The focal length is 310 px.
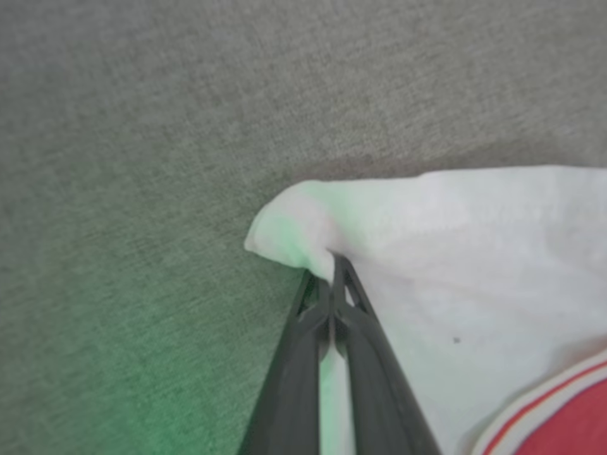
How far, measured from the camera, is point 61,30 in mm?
92

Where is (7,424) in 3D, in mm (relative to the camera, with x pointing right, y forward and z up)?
(-95, 103, -64)

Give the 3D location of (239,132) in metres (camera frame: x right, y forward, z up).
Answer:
(-0.021, 0.104, 0.032)

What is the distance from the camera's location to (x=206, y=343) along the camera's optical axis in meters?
0.11

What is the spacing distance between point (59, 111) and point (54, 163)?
15 mm

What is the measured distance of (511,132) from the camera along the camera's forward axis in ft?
0.41

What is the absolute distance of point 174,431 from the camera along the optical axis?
11.4 cm

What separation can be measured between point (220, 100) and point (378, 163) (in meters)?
0.06

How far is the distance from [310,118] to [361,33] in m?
0.04

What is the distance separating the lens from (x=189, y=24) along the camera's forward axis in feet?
0.32

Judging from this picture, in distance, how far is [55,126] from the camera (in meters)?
0.10

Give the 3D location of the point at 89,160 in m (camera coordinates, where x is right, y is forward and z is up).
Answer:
(-0.064, 0.097, 0.020)

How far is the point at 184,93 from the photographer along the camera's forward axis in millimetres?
99

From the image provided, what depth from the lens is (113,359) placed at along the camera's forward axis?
106mm

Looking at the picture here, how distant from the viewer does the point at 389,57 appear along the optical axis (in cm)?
11.0

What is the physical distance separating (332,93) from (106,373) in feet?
0.40

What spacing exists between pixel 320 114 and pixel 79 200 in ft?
0.26

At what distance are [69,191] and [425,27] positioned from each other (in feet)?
0.44
